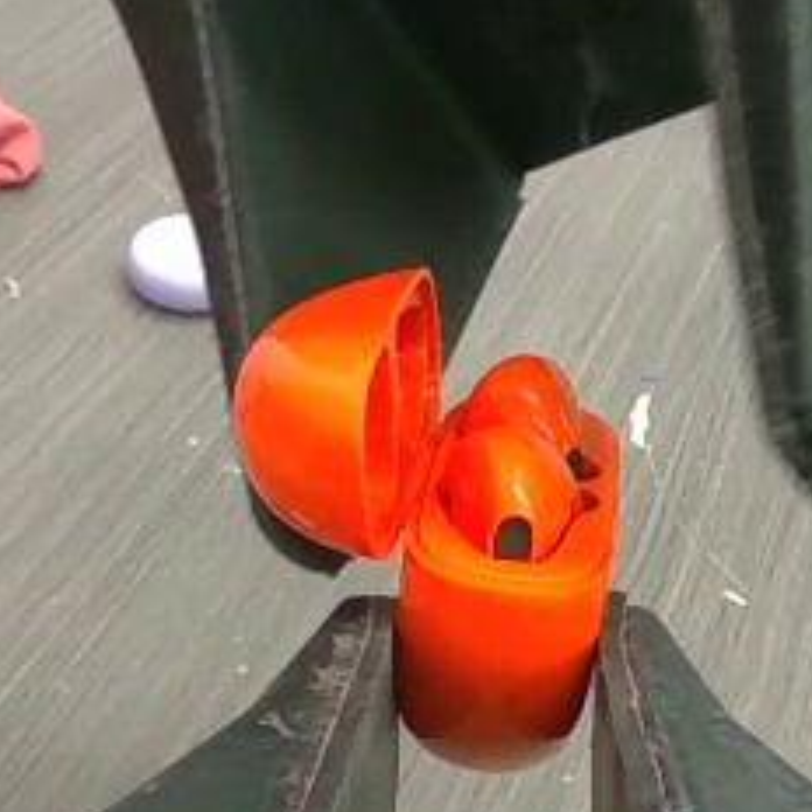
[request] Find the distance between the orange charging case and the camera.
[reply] Roughly 12.3 cm
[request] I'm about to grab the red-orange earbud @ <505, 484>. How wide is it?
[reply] Roughly 1.3 cm
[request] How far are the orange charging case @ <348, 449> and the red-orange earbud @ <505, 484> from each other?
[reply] Roughly 1.5 cm
